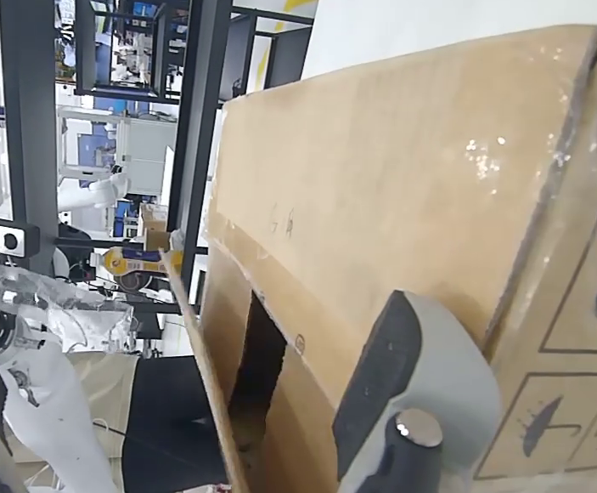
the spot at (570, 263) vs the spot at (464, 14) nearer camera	spot at (570, 263)
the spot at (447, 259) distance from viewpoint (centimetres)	11.1
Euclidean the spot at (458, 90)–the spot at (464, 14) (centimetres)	29.6
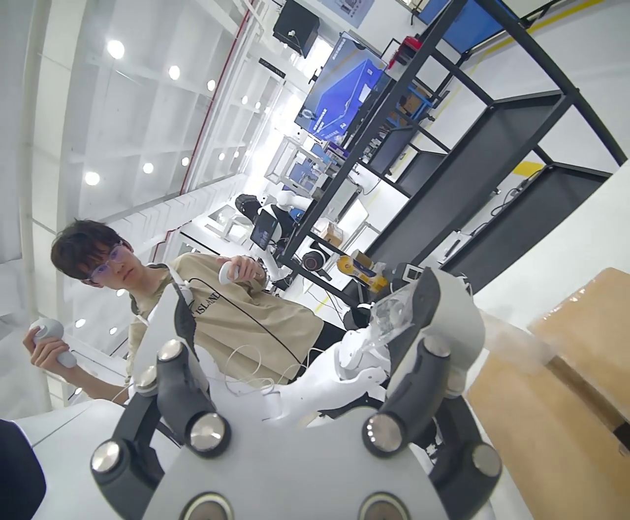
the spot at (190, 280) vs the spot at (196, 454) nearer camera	spot at (196, 454)
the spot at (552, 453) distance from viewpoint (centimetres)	20.7
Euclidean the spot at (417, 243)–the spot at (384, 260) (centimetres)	16.1
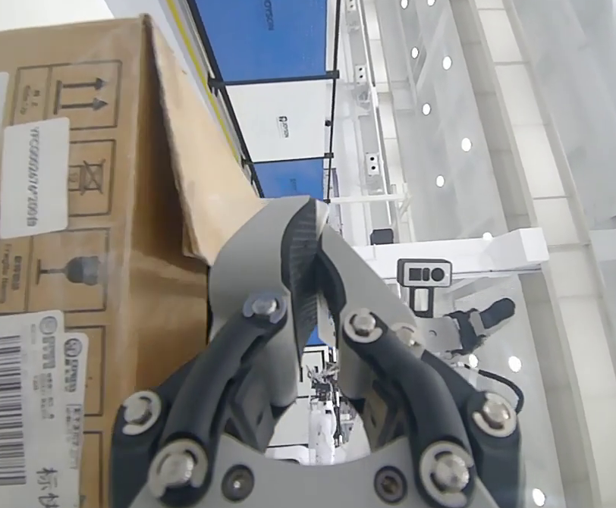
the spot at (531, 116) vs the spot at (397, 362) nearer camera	spot at (397, 362)
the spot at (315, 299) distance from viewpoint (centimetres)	12.0
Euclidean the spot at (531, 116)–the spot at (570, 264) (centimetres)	200.0
